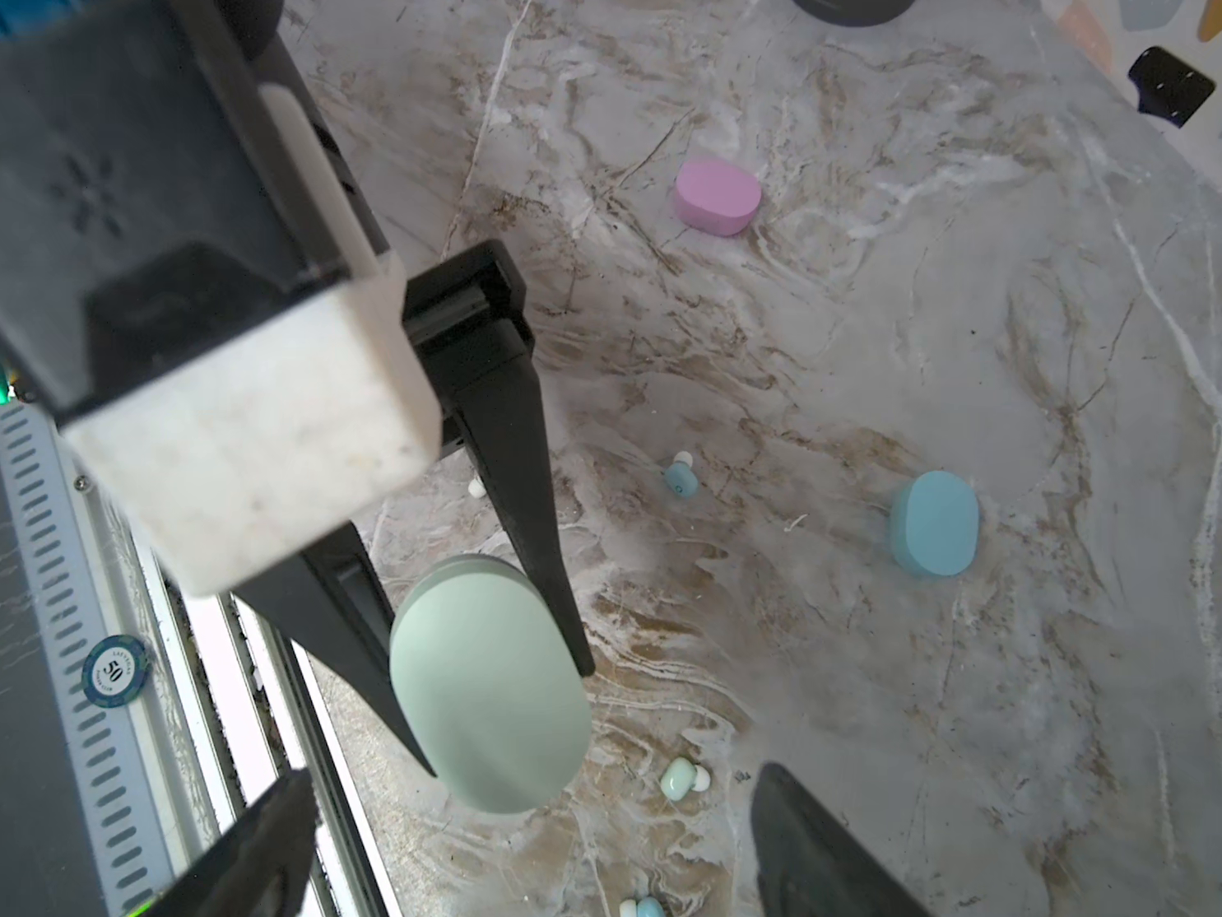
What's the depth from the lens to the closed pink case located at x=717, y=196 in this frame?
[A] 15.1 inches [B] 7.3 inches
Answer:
A
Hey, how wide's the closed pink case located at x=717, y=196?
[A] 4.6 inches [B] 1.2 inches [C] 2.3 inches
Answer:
C
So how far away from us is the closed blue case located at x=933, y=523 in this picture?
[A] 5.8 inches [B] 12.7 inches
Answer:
B
